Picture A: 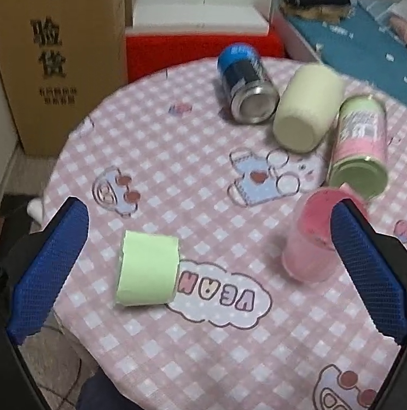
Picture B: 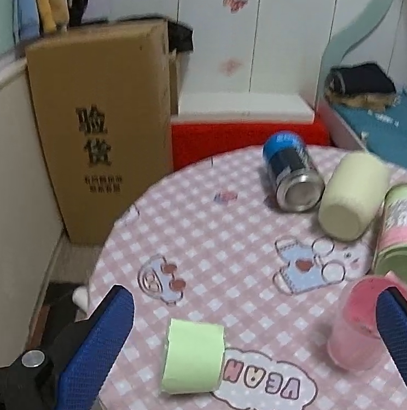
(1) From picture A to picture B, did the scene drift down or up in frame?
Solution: down
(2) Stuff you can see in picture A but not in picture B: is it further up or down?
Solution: down
